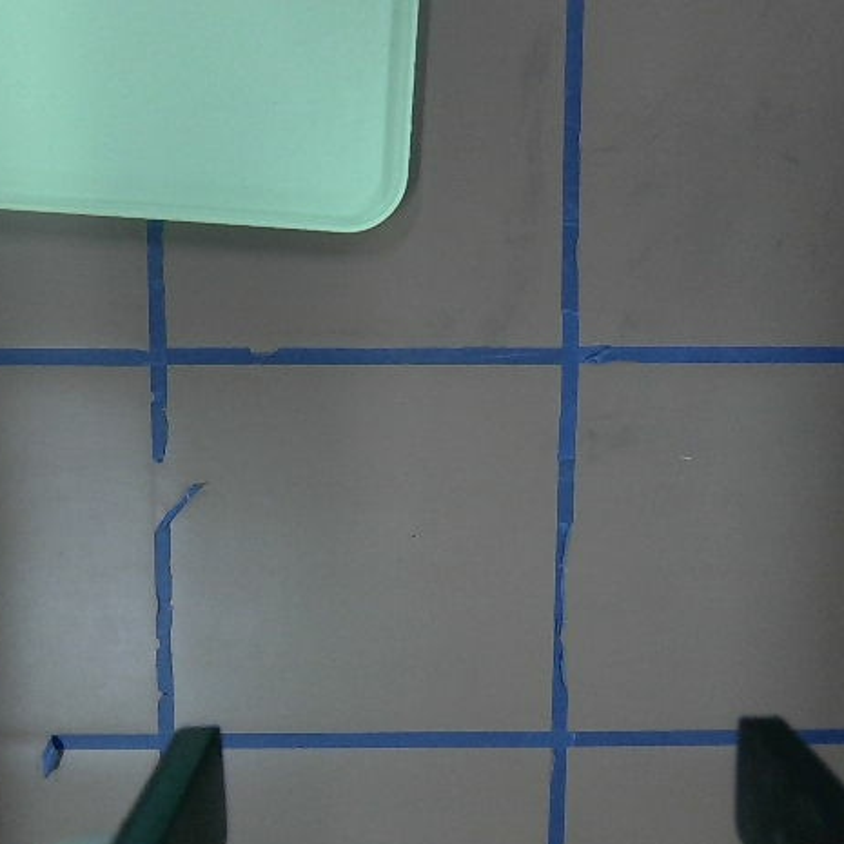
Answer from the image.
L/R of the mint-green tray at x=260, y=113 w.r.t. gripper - left
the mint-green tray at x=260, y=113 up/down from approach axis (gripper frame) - up by 8.1 in
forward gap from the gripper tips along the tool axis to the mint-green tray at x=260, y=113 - 13.1 in
